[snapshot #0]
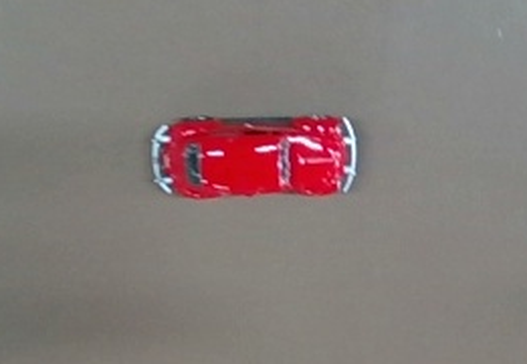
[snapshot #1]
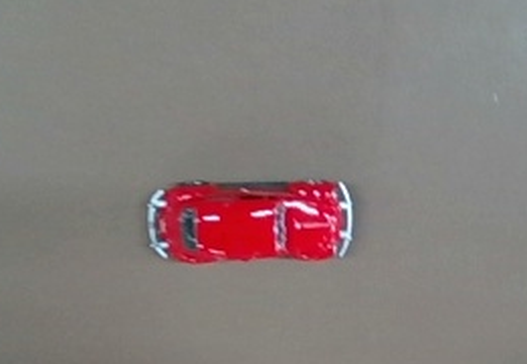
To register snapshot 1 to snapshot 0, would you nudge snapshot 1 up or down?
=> Up.
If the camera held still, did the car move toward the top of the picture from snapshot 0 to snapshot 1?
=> No.
